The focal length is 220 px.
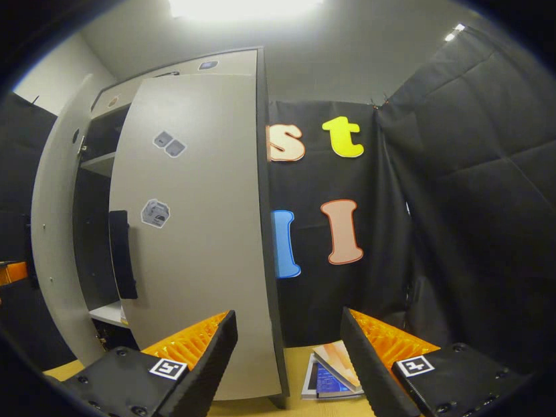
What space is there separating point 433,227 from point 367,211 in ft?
1.115

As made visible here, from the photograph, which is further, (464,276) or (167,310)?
(464,276)

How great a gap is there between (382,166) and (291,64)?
3.201 ft

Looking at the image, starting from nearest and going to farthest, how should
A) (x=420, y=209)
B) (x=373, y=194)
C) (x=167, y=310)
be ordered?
(x=167, y=310) < (x=420, y=209) < (x=373, y=194)

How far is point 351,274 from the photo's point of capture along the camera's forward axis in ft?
3.001

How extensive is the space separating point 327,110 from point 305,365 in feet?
4.621

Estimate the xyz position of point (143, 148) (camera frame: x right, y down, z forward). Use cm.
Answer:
(-22.2, -11.6, 29.1)

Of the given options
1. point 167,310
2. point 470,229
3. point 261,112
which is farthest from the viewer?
point 470,229

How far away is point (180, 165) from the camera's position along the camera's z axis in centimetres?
31.5

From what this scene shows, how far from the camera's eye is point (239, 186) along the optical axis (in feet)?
1.124

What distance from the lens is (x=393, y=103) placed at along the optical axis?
36.00 inches

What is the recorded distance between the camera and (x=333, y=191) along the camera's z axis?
99.6 cm

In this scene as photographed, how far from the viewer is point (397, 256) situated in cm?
88.2

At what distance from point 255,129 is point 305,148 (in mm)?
717

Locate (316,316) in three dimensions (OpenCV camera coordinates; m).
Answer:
(0.180, 0.577, 0.875)

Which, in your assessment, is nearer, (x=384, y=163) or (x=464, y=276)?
(x=464, y=276)

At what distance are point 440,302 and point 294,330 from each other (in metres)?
0.694

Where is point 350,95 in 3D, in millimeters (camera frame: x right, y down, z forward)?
(445, -829, 1133)

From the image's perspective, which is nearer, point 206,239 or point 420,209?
point 206,239

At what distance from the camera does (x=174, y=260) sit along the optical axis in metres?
0.291

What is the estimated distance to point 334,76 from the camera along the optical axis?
1.111 m

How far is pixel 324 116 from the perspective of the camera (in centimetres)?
108.8

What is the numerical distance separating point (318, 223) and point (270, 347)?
71.8 cm
